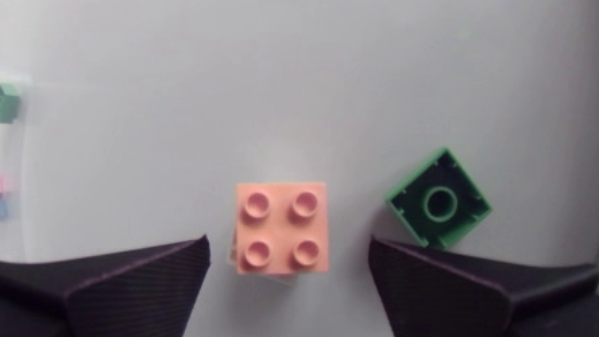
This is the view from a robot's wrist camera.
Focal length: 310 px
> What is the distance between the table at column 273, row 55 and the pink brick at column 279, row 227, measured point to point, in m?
Roughly 0.086 m.
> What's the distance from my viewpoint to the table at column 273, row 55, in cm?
About 14.3 cm.
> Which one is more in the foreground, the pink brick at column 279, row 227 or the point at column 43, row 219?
Closer: the pink brick at column 279, row 227
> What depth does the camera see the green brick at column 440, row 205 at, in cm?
The depth is 11.0 cm.
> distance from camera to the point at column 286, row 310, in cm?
Somewhere near 14.4 cm.
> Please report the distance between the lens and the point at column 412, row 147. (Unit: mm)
That's 129 mm.
